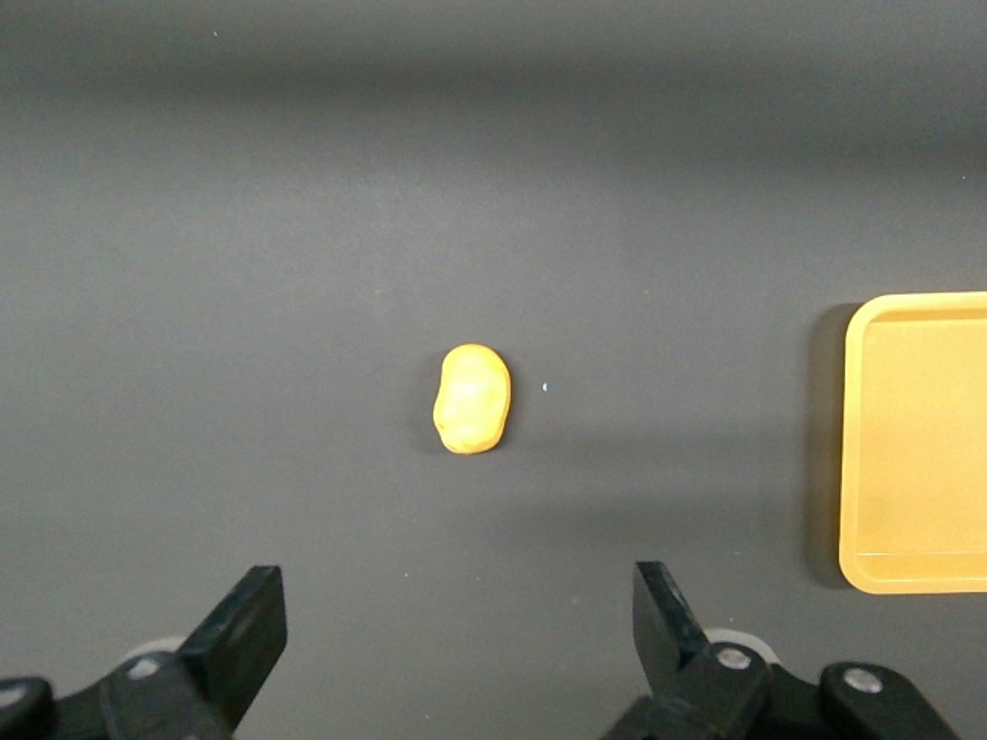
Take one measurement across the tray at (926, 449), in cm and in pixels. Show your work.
Physical span ≈ 26.1 cm
Opposite edges: (912, 295), (912, 592)
Span in the image = 592 − 295 = 297 px
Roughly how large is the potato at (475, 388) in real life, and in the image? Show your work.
Physical span ≈ 9.2 cm
Opposite edges: (463, 453), (484, 346)
Span in the image = √((484 − 463)² + (453 − 346)²) = 109 px
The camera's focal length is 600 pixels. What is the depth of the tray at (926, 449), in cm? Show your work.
Distance = focal length × physical span ÷ span in the image = 600 × 26.1 ÷ 297 = 52.7 cm
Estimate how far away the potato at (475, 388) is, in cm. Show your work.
Distance = focal length × physical span ÷ span in the image = 600 × 9.2 ÷ 109 = 50.6 cm
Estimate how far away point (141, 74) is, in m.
0.520
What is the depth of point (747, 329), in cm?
52.9
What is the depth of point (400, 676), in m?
0.568
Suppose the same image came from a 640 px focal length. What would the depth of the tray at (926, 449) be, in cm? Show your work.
Distance = focal length × physical span ÷ span in the image = 640 × 26.1 ÷ 297 = 56.2 cm
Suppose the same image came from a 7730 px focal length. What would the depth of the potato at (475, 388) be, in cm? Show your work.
Distance = focal length × physical span ÷ span in the image = 7730 × 9.2 ÷ 109 = 652.4 cm
